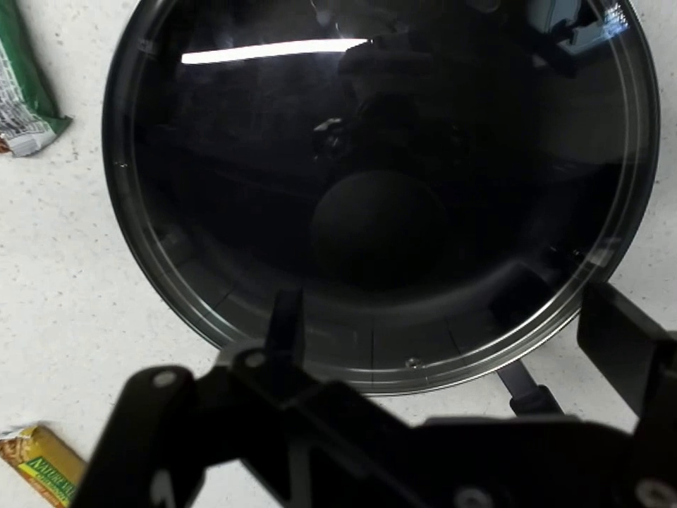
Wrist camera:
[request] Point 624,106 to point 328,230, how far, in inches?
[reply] ~6.4 inches
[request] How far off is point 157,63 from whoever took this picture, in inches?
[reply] ~10.3 inches
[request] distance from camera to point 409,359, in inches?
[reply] ~13.4 inches
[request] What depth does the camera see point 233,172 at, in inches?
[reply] ~12.8 inches
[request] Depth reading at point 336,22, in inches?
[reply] ~11.2 inches
